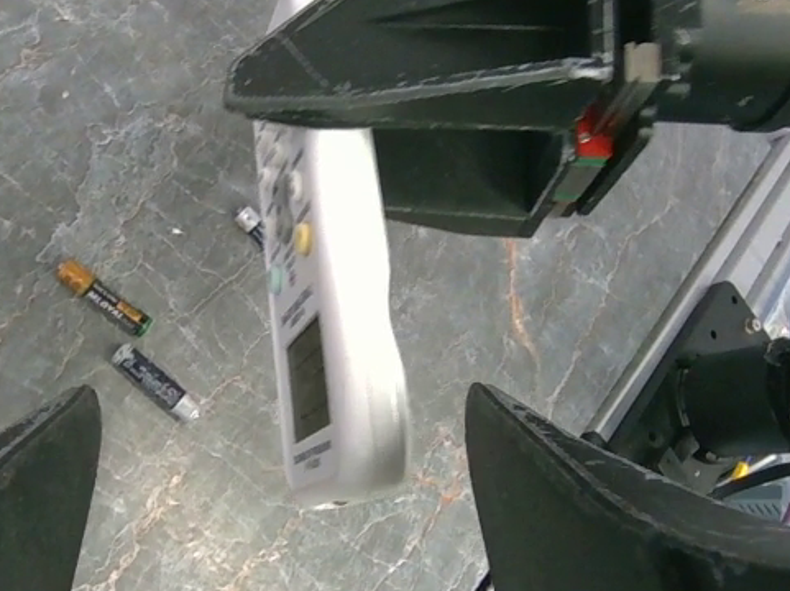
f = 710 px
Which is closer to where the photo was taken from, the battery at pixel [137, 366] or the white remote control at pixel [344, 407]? The white remote control sits closer.
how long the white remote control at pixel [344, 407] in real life About 82 mm, I think.
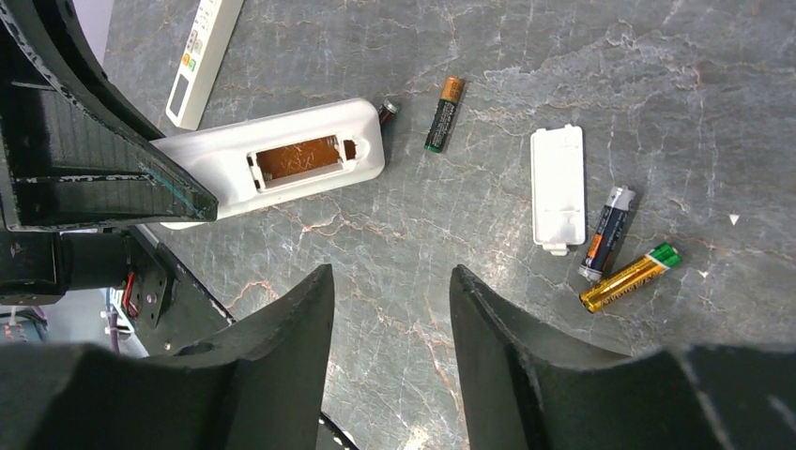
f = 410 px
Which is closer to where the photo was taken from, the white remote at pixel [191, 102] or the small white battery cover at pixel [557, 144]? The small white battery cover sits closer.
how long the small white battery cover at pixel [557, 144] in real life About 61 mm, I think.
